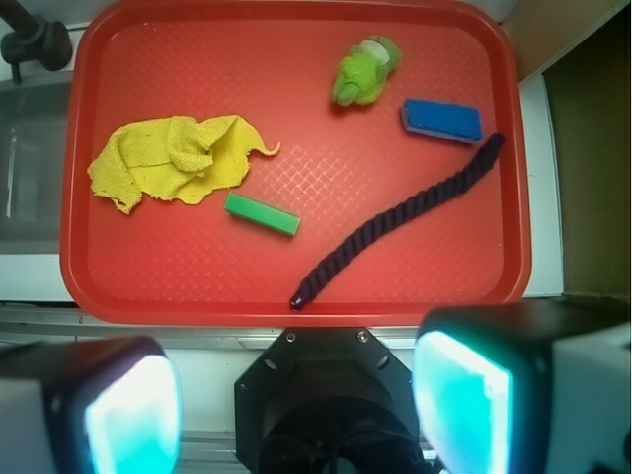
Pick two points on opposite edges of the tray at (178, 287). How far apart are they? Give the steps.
True size ≈ 40.5 cm
Edge pixels: (65, 163), (524, 163)
Size in the image = 524 - 65 = 459 px
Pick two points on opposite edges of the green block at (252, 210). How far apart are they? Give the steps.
True size ≈ 6.1 cm
Edge pixels: (226, 201), (297, 227)
Size in the image = √((297 - 226)² + (227 - 201)²) = 76 px
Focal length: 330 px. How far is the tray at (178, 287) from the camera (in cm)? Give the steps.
Distance from the camera = focal length × true size / size in the image = 330 × 40.5 / 459 = 29.1 cm
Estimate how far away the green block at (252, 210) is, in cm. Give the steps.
Distance from the camera = focal length × true size / size in the image = 330 × 6.1 / 76 = 26.5 cm
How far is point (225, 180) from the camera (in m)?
0.28
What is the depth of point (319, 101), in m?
0.29
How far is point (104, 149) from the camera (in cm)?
25.9
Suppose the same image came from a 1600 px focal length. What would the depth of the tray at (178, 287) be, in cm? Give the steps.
Distance from the camera = focal length × true size / size in the image = 1600 × 40.5 / 459 = 141.2 cm
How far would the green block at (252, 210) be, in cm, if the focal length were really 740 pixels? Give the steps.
Distance from the camera = focal length × true size / size in the image = 740 × 6.1 / 76 = 59.4 cm
